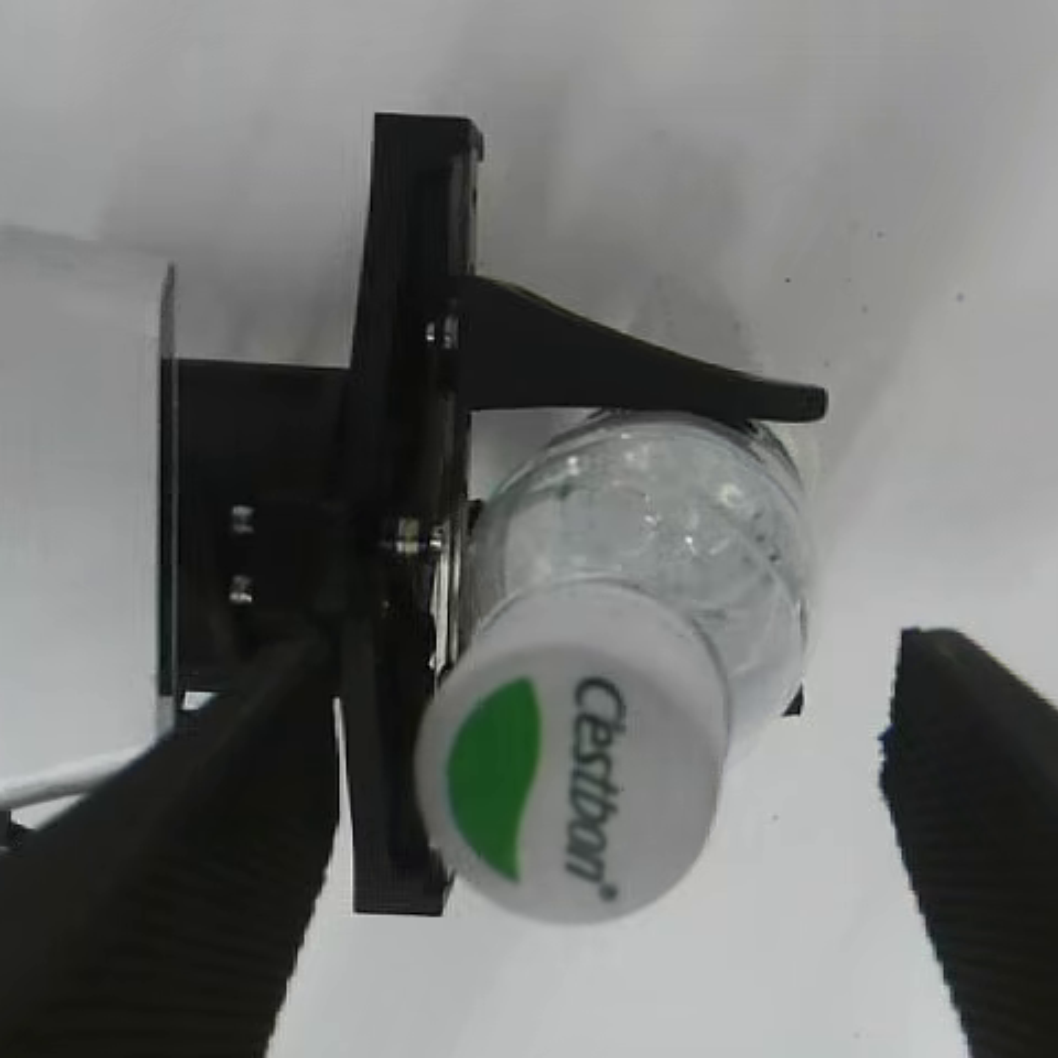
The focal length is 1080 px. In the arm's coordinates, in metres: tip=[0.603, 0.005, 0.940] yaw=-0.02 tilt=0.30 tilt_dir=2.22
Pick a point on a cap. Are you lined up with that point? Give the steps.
Cap: at (598, 849)
Going straight down, the gripper lands at: (616, 715)
Gap right in the image ~ 0.001 m
Gap up in the image ~ -0.006 m
Image right, in the arm's axes = (cos(yaw), sin(yaw)) = (cos(-0.02), sin(-0.02)) = (1.000, -0.020)
Image up, in the arm's axes = (-sin(yaw), cos(yaw)) = (0.020, 1.000)
Move = gap right * image right + gap up * image up = 0.001 * (1.000, -0.020) + (-0.006) * (0.020, 1.000) = (0.001, -0.006) m
New position = tip + move = (0.603, 0.005) + (0.001, -0.006) = (0.604, -0.001) m
Distance to move = sqrt(0.001**2 + (-0.006)**2) = 0.006 m
Lined up (within 0.02 m)? 0.006 < 0.02, so yes
